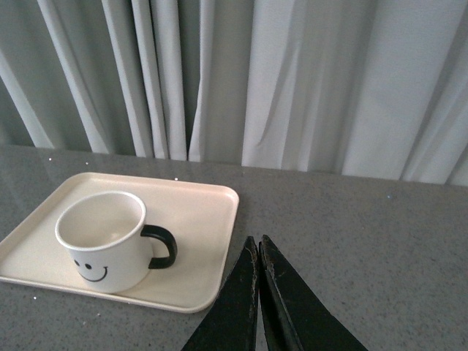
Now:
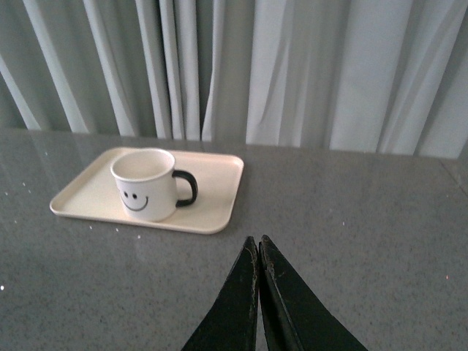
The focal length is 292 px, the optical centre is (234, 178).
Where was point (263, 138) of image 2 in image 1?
[263, 160]
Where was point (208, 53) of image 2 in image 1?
[195, 58]
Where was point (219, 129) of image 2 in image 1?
[210, 147]
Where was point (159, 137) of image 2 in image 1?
[138, 155]
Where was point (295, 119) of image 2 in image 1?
[302, 139]
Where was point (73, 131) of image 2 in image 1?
[36, 145]
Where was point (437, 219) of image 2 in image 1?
out of view
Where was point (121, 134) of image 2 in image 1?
[93, 151]
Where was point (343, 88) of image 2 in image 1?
[364, 103]
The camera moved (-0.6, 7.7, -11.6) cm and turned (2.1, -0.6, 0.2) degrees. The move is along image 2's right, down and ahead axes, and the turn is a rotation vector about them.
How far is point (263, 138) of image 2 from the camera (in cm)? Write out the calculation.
Match in image 1: (263, 160)
Lens distortion: small
Corrected for the turn = (263, 160) rotated by (-2.1, 0.6, -0.2) degrees = (266, 171)
Shift in y = 171 - 138 = 33 px
Pixels from centre = 171 - 178 = -7 px
Depth = (focal length * move down - pixels from centre * move ahead) / shift = (292 * 7.7 - (-7) * (-11.6)) / 33 = (2248.4 - 81.2) / 33 = 2167.2 / 33 = 65.7 cm
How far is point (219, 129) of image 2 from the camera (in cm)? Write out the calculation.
Match in image 1: (210, 147)
Lens distortion: small
Corrected for the turn = (210, 147) rotated by (-2.1, 0.6, -0.2) degrees = (213, 158)
Shift in y = 158 - 129 = 29 px
Pixels from centre = 158 - 178 = -20 px
Depth = (focal length * move down - pixels from centre * move ahead) / shift = (292 * 7.7 - (-20) * (-11.6)) / 29 = (2248.4 - 232) / 29 = 2016.4 / 29 = 69.5 cm
